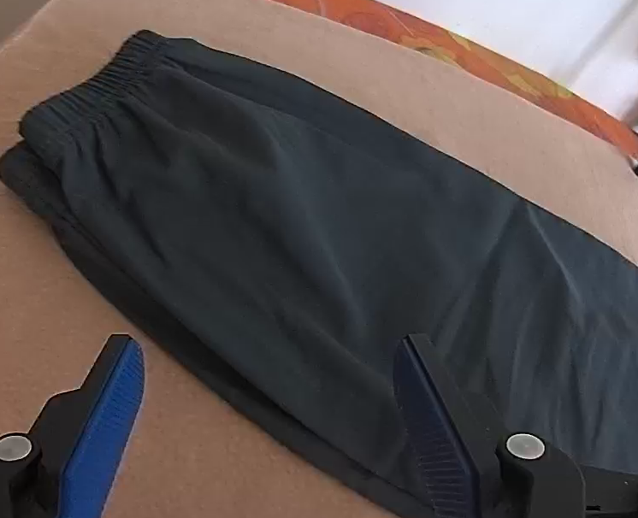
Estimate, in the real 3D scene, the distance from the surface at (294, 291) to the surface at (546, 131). Around 11.4 inches
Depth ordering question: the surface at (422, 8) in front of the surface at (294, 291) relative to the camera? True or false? False
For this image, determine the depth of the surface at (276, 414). Around 7.3 inches
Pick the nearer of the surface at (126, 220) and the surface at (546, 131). The surface at (126, 220)
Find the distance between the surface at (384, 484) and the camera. Around 7.2 inches
